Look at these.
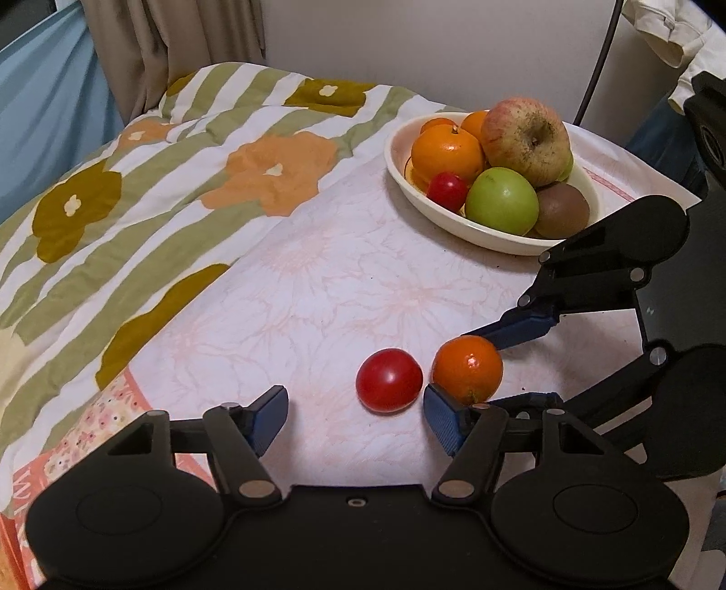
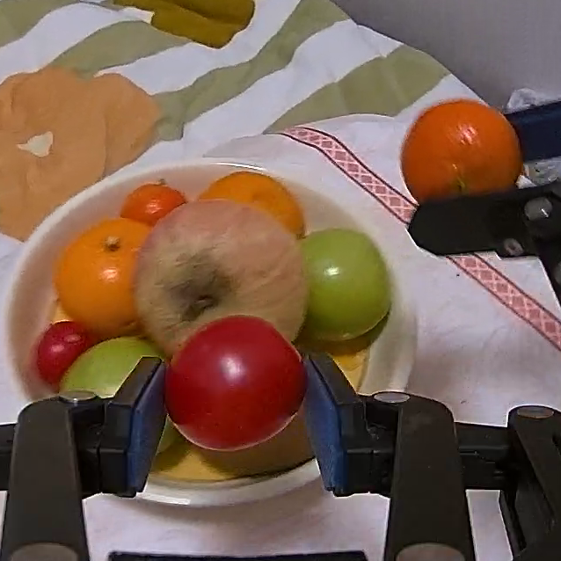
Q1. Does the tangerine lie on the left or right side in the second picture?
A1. left

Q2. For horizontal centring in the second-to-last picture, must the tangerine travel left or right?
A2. left

